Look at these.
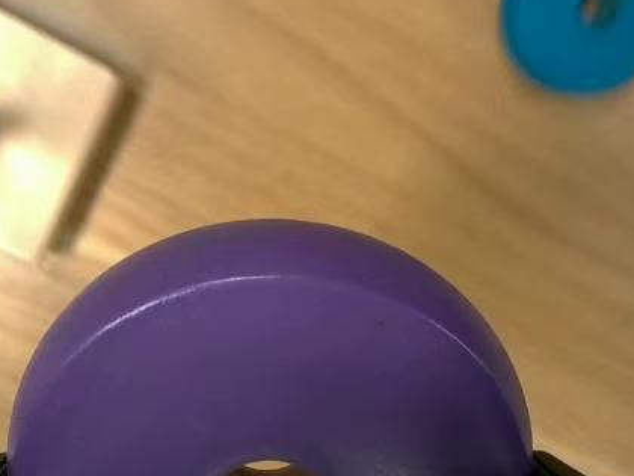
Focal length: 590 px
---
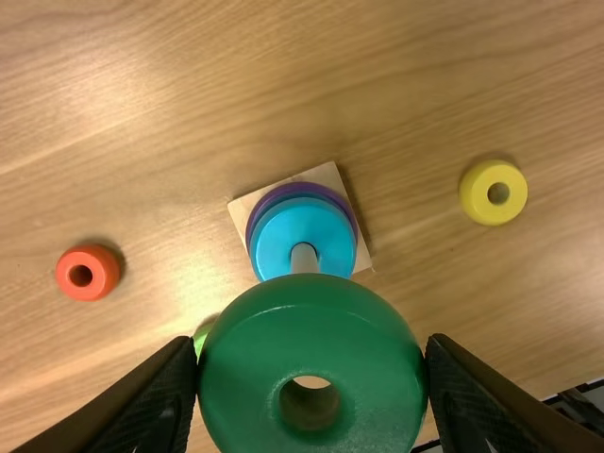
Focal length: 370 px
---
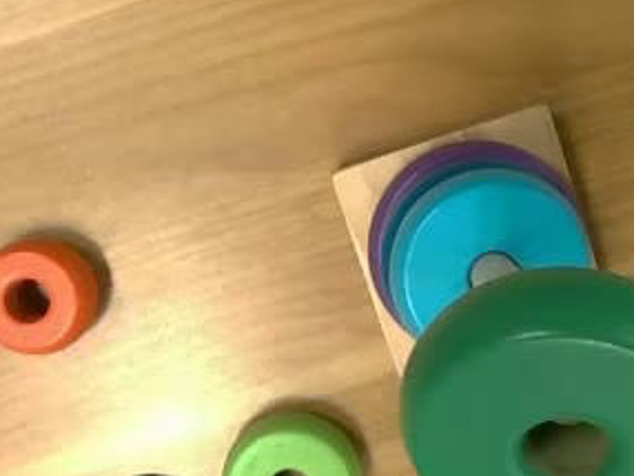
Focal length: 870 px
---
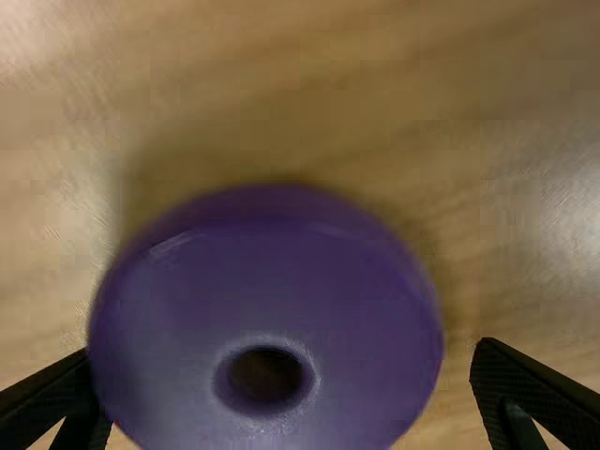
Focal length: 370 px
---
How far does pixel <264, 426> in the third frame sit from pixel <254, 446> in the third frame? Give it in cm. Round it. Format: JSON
{"estimate_cm": 1}
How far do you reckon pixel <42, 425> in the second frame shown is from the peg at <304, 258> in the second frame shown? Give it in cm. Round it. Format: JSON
{"estimate_cm": 29}
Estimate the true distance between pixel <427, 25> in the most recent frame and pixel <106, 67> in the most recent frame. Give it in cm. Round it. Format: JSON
{"estimate_cm": 6}
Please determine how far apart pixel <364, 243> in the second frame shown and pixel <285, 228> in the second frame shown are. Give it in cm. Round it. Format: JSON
{"estimate_cm": 9}
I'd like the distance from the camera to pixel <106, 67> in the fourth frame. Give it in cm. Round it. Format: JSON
{"estimate_cm": 7}
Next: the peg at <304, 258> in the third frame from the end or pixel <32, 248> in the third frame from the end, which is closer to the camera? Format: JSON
{"estimate": "peg at <304, 258> in the third frame from the end"}
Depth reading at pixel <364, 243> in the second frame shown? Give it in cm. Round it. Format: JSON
{"estimate_cm": 28}
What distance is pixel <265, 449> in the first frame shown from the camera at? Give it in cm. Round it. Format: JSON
{"estimate_cm": 8}
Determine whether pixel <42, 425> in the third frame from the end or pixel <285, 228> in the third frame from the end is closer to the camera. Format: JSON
{"estimate": "pixel <285, 228> in the third frame from the end"}
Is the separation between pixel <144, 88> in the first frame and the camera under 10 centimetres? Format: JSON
{"estimate": false}
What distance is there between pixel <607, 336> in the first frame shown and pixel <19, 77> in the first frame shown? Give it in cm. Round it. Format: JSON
{"estimate_cm": 28}
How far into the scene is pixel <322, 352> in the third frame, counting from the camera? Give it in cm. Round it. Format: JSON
{"estimate_cm": 35}
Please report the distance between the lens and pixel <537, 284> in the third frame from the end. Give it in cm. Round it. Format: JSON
{"estimate_cm": 31}
